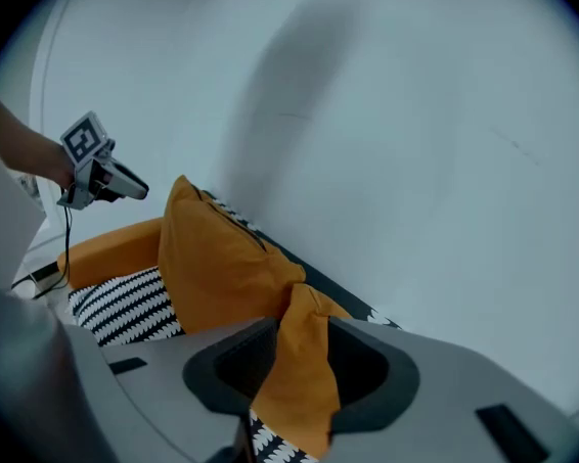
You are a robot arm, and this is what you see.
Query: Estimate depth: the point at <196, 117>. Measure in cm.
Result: Around 52.5 cm.
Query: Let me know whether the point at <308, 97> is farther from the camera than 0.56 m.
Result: no
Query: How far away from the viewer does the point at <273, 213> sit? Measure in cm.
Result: Depth: 38.7 cm.
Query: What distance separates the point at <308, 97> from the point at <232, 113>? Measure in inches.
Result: They're about 10.3 in apart.
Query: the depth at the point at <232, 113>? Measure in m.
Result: The point at <232, 113> sits about 0.382 m away.
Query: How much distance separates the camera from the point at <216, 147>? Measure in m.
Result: 0.476 m or so.
